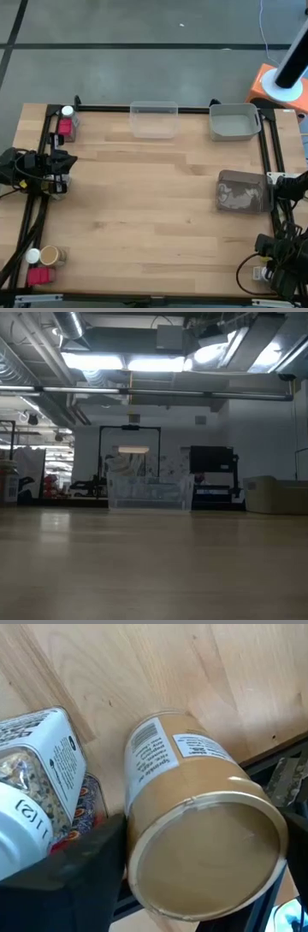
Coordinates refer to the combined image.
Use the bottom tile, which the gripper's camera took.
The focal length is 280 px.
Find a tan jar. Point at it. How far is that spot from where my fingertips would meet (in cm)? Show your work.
Where the fingertips would meet: at (210, 827), depth ≈ 10.9 cm
Tan jar: at (184, 787), depth ≈ 8.9 cm
Ahead = object depth - fingertip depth = 8.9 - 10.9 = -2.0 cm
Right of the fingertips ≈ -1.0 cm
Down from the fingertips ≈ -1.6 cm
Distance = √(ahead² + right² + down²) = √((-2.0)² + (-1.0)² + (-1.6)²) = 2.7 cm
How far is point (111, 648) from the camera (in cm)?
15.8
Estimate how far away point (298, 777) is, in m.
0.168
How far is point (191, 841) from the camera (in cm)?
9.1
